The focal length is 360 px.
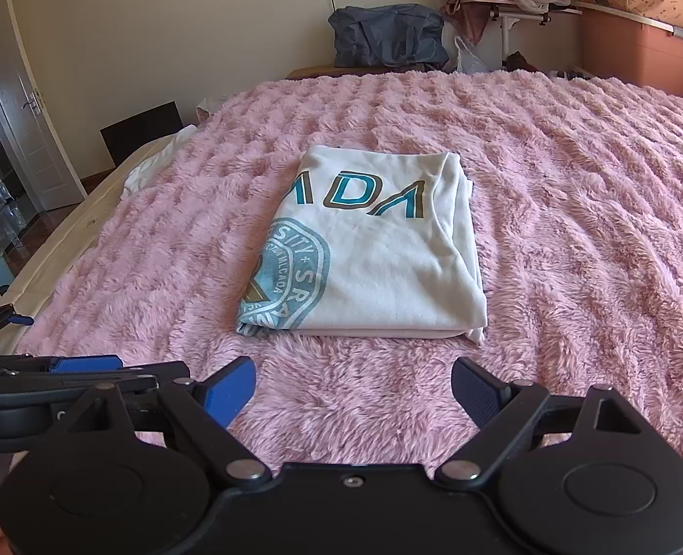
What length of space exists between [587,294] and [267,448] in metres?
0.33

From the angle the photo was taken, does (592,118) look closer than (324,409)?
No

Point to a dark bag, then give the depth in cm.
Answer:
(386, 37), 134.2 cm

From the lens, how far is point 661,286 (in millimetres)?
269

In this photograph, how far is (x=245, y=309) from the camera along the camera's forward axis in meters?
0.35

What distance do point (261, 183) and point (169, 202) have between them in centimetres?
17.2

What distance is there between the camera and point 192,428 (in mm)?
64

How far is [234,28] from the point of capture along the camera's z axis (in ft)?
5.09

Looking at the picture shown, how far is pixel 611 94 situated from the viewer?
26.43 inches

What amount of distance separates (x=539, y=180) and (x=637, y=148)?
26.2cm

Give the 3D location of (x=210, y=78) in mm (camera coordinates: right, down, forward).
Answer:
(-751, -1129, 1751)

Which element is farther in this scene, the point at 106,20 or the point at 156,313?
the point at 106,20

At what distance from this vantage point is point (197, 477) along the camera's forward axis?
0.05 metres

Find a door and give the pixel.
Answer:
[34,125]

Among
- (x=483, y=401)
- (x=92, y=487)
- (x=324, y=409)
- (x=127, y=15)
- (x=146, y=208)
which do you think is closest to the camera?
(x=92, y=487)

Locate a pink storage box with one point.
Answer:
(640, 47)

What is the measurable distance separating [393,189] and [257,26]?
1.71 meters

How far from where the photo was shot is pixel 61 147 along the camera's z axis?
1944 mm

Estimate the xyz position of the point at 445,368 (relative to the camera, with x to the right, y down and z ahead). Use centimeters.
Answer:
(8.7, 7.6, 29.0)

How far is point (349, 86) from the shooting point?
88.7cm
